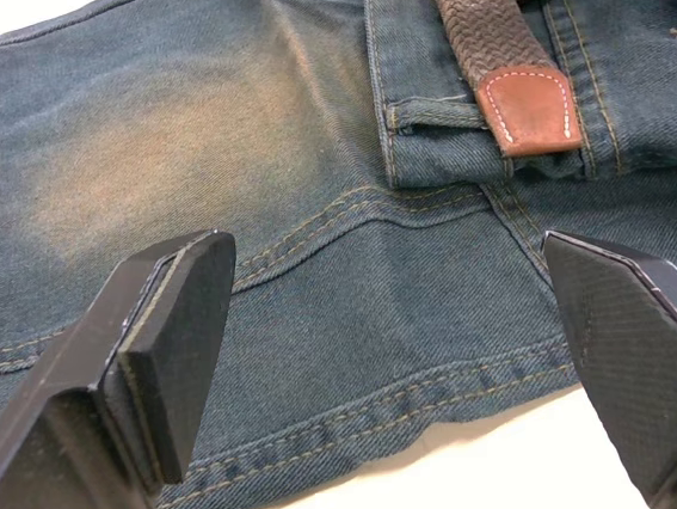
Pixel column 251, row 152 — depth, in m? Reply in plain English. Close to 0.210 m.
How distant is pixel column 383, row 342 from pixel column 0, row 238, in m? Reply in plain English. My estimate is 0.185 m.
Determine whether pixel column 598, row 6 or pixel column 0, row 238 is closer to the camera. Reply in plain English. Pixel column 598, row 6 is closer to the camera.
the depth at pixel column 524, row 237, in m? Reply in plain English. Estimated at 0.163 m.
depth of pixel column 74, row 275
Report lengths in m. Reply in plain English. The depth is 0.203 m.
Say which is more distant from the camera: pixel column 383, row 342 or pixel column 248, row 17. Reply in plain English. It's pixel column 248, row 17.
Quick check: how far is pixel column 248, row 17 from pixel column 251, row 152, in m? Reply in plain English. Approximately 0.081 m.
